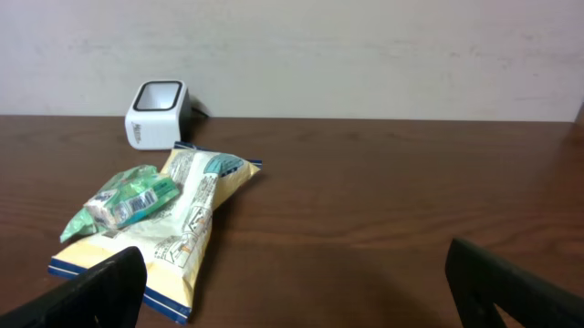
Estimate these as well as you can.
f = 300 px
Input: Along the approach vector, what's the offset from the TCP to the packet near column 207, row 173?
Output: 22.0 centimetres.
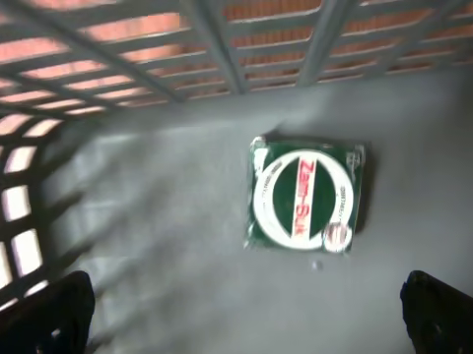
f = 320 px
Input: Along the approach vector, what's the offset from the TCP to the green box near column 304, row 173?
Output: 8.8 centimetres.
